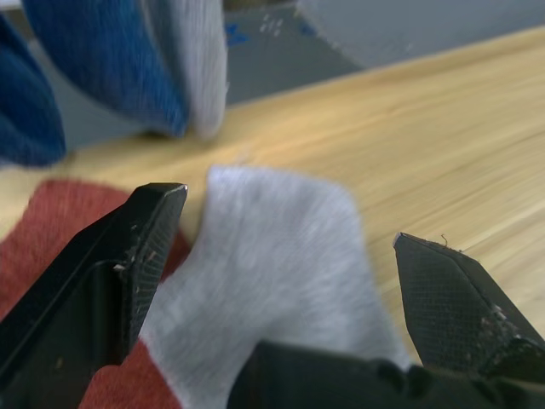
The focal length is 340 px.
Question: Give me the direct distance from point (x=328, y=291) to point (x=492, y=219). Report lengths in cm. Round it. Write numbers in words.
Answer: nine centimetres

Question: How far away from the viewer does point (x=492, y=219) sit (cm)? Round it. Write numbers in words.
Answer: sixteen centimetres

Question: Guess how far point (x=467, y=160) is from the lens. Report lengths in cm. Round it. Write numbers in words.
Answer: seventeen centimetres

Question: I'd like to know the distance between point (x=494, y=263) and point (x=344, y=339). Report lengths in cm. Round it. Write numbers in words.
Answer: eight centimetres

